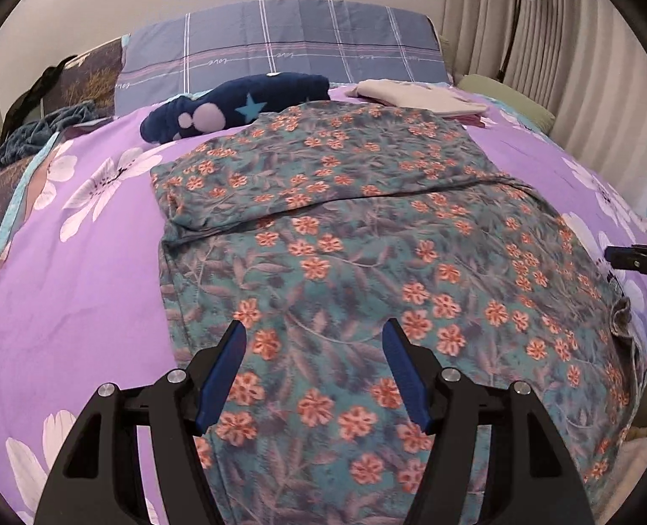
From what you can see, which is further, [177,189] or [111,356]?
[177,189]

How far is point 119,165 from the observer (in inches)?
13.87

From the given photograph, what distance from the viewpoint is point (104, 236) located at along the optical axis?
0.673 ft

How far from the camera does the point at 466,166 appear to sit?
0.958ft

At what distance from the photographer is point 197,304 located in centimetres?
15.3

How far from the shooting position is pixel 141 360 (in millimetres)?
129

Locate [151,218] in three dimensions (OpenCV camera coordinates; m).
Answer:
(-0.169, -0.043, 0.216)

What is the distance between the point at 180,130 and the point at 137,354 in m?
0.418

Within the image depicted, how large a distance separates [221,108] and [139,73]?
0.670 metres

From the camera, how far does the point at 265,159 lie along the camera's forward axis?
26.1cm

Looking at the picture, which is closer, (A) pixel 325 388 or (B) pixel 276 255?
(A) pixel 325 388

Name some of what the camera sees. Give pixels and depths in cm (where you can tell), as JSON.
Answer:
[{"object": "star", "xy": [251, 108], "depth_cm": 37.7}, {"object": "checked pillow", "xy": [284, 53], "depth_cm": 74.9}, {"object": "purple flowered bedspread", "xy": [84, 269]}]

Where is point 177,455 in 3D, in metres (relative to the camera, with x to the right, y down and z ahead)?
(-0.034, 0.046, 0.042)

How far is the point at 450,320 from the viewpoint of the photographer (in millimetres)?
156

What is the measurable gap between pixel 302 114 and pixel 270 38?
0.750 metres

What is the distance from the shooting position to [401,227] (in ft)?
0.685

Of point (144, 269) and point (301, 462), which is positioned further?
point (144, 269)

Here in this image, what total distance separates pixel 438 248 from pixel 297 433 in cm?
16.3
